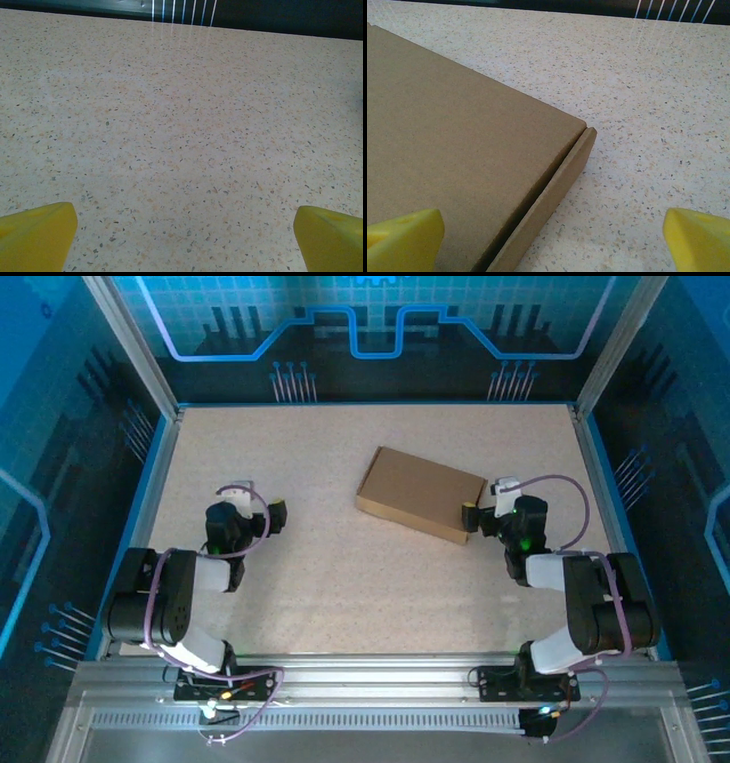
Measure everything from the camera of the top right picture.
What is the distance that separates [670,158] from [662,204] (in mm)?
47

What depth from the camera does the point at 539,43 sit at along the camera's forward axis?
12.65 inches

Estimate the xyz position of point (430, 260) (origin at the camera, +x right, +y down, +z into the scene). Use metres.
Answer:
(-0.047, 0.048, 0.086)

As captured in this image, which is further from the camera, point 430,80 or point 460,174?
point 430,80

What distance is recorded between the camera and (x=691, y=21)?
375mm

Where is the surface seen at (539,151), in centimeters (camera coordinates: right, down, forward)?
(-0.6, 0.8, 13.6)

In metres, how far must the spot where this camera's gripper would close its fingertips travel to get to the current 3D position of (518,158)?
0.05

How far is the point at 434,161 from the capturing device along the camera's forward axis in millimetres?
131

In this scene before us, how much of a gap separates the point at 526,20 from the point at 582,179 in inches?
11.83

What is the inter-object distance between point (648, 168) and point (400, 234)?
18.0 centimetres

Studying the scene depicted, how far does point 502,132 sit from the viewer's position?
0.14m

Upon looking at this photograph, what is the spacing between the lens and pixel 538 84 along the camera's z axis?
263 mm

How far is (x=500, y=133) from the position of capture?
0.473 feet

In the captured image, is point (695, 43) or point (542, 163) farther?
point (695, 43)

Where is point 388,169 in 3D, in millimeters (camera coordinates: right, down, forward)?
(-94, 18, 128)

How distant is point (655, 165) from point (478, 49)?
272 millimetres

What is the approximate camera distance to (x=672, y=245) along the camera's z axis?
88mm

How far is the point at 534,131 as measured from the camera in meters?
0.14

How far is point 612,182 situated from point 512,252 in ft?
0.33

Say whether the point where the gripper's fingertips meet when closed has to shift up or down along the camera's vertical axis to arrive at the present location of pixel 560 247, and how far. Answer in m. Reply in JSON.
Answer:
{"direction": "down", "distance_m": 0.041}

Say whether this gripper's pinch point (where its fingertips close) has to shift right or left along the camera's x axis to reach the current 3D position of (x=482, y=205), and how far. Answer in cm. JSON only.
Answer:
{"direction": "left", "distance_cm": 3.6}

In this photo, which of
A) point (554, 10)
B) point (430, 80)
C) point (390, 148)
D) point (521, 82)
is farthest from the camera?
point (554, 10)

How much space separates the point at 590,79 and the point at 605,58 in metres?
0.05

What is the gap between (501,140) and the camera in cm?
14.1

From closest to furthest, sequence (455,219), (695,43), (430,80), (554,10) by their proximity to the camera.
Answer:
1. (455,219)
2. (430,80)
3. (695,43)
4. (554,10)

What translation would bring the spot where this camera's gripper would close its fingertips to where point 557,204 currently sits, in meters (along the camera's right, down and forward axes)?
(0.005, 0.015, 0.074)

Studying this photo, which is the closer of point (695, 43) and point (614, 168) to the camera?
point (614, 168)
